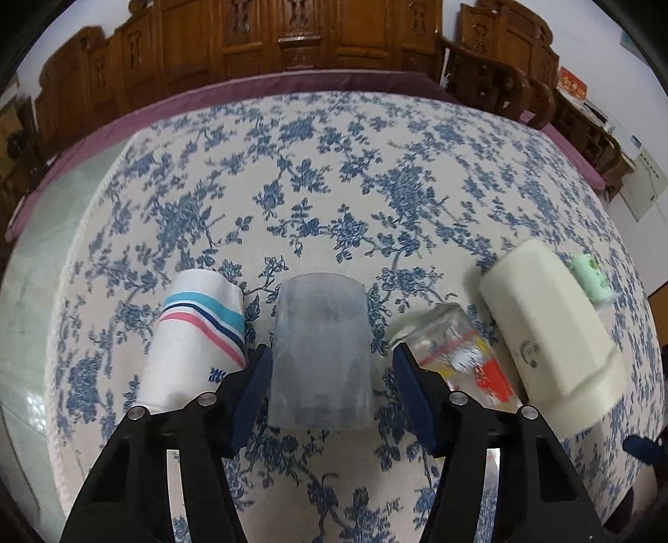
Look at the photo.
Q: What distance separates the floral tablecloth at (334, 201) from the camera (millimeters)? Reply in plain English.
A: Around 234 mm.
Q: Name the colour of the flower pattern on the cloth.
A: The flower pattern is blue.
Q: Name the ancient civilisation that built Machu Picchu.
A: The Inca
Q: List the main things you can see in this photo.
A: There is a striped white cup, a translucent cup, a clear cup with a red and yellow print, a large cream tumbler, a small pale green object, a floral cloth, carved wooden furniture and a black gripper.
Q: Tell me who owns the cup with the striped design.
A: Can't tell from the photo.
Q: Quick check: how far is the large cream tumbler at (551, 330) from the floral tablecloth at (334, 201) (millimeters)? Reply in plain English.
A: ~209 mm
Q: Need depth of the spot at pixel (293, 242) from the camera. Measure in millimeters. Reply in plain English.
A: It's about 211 mm away.
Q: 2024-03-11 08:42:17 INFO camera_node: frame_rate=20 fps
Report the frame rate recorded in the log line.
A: The recorded frame rate is 20 fps.
